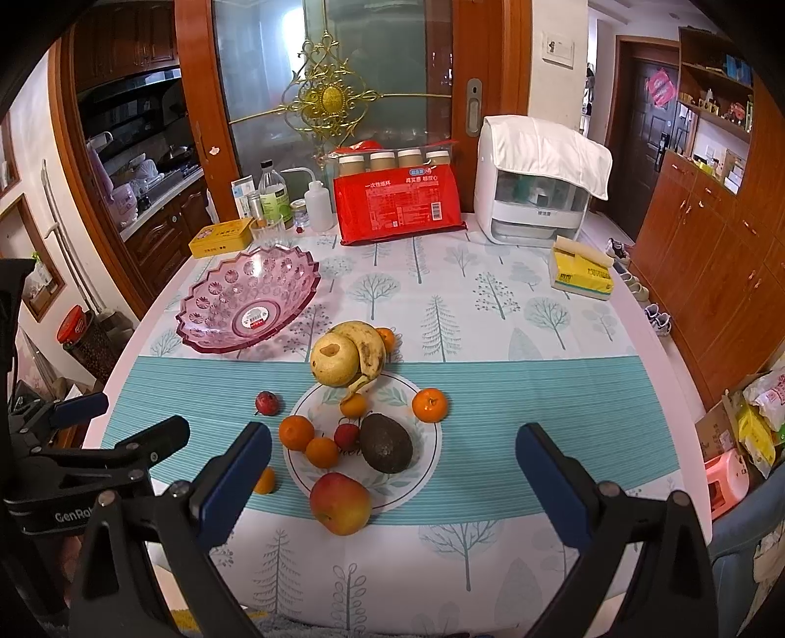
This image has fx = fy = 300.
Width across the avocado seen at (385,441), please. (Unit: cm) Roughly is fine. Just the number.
6
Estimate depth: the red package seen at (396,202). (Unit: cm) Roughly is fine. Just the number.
61
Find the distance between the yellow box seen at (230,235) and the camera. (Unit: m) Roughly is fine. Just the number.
0.66
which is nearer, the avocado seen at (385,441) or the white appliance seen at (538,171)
avocado
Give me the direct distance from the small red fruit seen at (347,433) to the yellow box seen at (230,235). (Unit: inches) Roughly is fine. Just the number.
24
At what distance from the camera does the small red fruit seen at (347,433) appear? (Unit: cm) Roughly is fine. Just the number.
34
